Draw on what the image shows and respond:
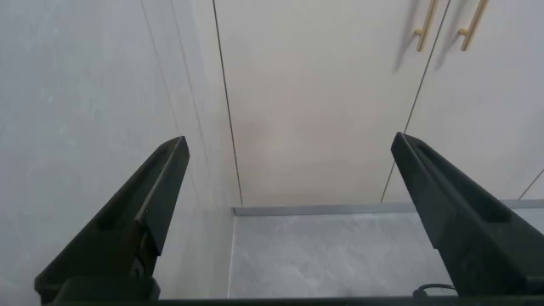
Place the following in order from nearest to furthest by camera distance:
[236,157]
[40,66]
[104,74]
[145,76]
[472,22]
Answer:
[40,66] < [104,74] < [145,76] < [472,22] < [236,157]

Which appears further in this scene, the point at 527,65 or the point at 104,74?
the point at 527,65

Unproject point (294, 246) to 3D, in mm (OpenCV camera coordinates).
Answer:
(69, 268, 834)

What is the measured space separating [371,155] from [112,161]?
615 mm

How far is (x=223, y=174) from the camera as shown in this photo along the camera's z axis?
0.69m

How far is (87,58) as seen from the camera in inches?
7.32

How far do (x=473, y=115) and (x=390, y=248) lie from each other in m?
0.44

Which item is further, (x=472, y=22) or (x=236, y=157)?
(x=236, y=157)

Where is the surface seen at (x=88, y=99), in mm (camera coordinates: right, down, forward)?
(-124, -39, 187)

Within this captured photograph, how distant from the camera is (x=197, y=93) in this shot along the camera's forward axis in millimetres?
463

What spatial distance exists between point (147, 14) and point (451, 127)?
0.67m

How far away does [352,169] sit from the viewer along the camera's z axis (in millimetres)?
731

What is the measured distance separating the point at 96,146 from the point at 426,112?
0.64 metres

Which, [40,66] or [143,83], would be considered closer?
[40,66]

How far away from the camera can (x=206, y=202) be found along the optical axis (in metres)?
0.52

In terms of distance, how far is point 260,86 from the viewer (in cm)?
56.1

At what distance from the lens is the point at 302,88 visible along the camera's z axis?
567 millimetres

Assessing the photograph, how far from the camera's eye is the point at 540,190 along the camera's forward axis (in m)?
0.81

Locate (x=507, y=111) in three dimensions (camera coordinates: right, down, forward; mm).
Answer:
(537, -102, 624)

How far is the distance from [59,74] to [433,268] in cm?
94.0

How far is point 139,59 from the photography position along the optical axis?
262 millimetres

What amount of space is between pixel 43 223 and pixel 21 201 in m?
0.02

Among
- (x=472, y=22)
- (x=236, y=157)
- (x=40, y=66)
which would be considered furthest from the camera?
(x=236, y=157)
